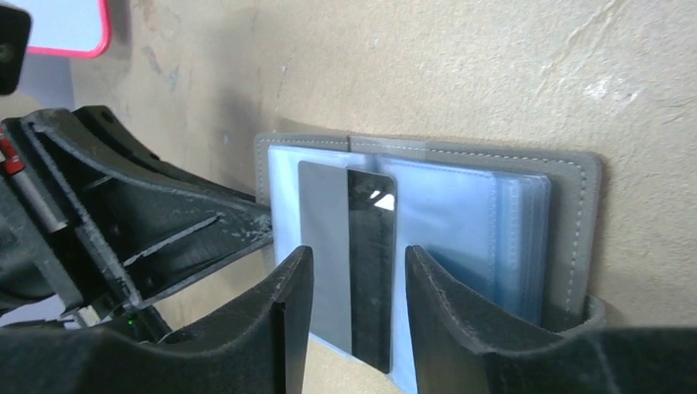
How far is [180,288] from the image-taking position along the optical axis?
207mm

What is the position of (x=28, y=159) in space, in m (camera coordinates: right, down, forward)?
(-0.136, -0.016, 0.186)

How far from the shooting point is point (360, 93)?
17.9 centimetres

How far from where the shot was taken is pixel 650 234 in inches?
4.27

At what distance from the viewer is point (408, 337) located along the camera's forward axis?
16.0 centimetres

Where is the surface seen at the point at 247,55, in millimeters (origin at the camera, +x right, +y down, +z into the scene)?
(-55, -77, 239)

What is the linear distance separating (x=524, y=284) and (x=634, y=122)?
52mm

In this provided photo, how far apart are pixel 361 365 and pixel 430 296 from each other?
13.1 centimetres

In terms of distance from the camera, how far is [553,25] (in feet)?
0.389

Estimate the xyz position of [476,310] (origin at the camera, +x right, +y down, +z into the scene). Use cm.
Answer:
(2.6, 2.3, 8.6)

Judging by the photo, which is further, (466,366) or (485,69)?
(485,69)

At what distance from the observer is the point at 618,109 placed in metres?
0.110

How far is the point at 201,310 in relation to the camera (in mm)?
360

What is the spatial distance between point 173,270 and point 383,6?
0.157 metres

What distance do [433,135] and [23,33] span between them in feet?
0.661

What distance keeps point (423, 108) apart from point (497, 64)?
1.25 inches

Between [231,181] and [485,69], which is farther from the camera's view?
[231,181]

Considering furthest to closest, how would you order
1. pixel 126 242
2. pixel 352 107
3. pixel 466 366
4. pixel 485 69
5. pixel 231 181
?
pixel 231 181, pixel 126 242, pixel 352 107, pixel 485 69, pixel 466 366

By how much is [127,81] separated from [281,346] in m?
0.385

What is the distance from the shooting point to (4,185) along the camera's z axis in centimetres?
18.4

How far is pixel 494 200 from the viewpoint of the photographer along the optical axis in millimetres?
122

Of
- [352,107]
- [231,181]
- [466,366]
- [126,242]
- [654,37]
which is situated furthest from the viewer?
[231,181]

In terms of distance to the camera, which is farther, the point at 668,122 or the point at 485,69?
the point at 485,69
